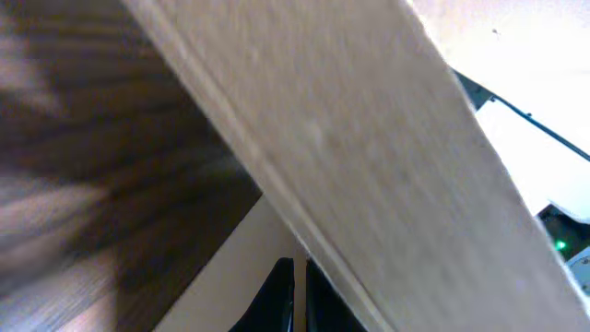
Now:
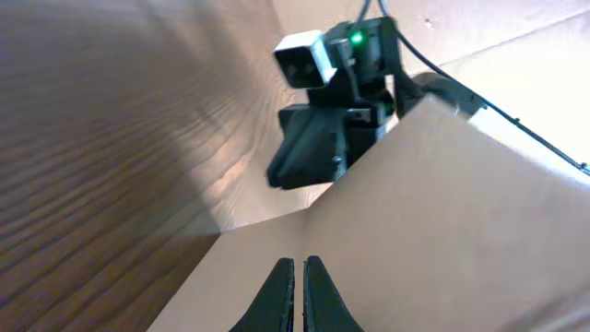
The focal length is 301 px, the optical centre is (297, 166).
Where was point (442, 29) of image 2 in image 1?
[507, 45]
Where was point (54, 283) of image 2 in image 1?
[153, 127]
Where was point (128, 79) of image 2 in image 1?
out of view
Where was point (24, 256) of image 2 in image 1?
[133, 77]
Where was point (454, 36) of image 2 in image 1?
[517, 55]
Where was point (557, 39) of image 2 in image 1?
out of view
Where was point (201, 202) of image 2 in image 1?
hidden
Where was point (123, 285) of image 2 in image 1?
[205, 169]
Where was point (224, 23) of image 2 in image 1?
out of view
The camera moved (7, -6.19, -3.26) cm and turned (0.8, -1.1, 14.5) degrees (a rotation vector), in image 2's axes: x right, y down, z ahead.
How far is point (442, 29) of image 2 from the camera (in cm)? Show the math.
Match in image 1: (507, 45)
Lens distortion: small
With the camera's turn undone = (507, 45) rotated by (-0.8, 1.1, -14.5) degrees = (477, -1)
Shift in x = 477 - 442 = 35 px
Pixels from centre = 477 - 297 = 180 px
Depth = (focal length * move right - pixels from centre * move ahead) / shift = (301 * 7 - 180 * (-3.26)) / 35 = (2107 - (-586.8)) / 35 = 2693.8 / 35 = 77.0 cm
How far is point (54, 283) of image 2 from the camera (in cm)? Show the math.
Match in image 1: (153, 127)
Lens distortion: small
With the camera's turn undone = (153, 127) rotated by (-0.8, 1.1, -14.5) degrees = (156, 168)
Shift in y = 168 - 283 = -115 px
Pixels from centre = 168 - 166 = 2 px
Depth = (focal length * move down - pixels from centre * move ahead) / shift = (301 * (-6.19) - 2 * (-3.26)) / (-115) = (-1863.19 - (-6.52)) / (-115) = -1856.67 / (-115) = 16.1 cm
